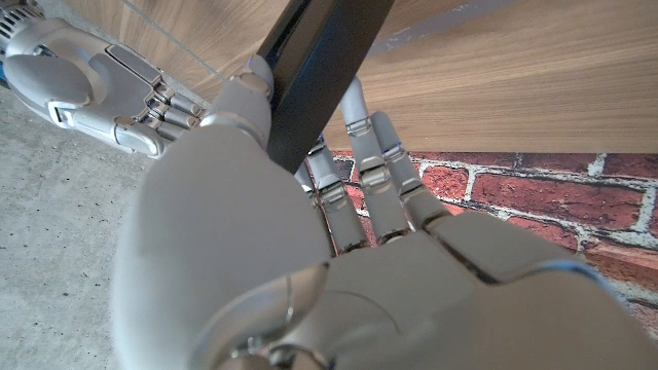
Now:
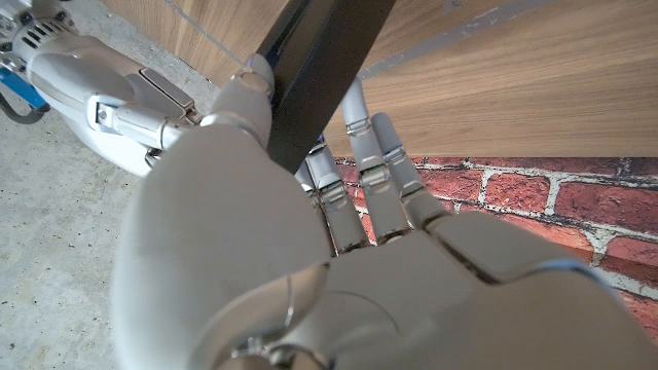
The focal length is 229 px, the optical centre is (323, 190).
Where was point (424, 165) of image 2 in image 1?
hidden
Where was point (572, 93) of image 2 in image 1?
[474, 100]
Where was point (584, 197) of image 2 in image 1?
[491, 186]
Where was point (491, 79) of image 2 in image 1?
[416, 85]
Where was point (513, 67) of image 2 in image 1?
[430, 76]
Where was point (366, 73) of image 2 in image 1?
hidden
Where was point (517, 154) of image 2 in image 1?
[445, 149]
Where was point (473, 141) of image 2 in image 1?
[410, 137]
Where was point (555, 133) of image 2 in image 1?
[469, 132]
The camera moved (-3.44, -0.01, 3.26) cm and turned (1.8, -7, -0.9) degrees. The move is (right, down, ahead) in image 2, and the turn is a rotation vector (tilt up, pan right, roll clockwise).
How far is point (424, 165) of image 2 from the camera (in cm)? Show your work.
Same point in image 1: hidden, so can't triangulate
Estimated depth ≈ 54.2 cm
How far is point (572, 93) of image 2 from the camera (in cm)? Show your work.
Same point in image 1: (474, 100)
Lens distortion: small, but non-square pixels can throw off triangulation
Estimated depth ≈ 26.4 cm
